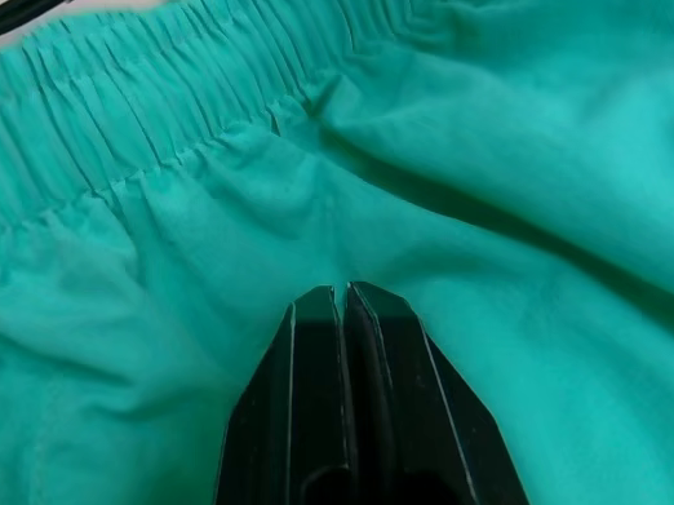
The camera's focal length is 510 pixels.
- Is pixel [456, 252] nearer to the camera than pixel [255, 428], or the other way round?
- pixel [255, 428]
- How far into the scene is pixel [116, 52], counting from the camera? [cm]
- about 11.3 centimetres
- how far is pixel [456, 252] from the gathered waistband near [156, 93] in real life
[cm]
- about 7.5 centimetres
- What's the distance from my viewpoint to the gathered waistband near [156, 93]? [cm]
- about 11.3 centimetres
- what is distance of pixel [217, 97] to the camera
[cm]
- about 11.7 centimetres
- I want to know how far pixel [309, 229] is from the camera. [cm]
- about 10.7 centimetres
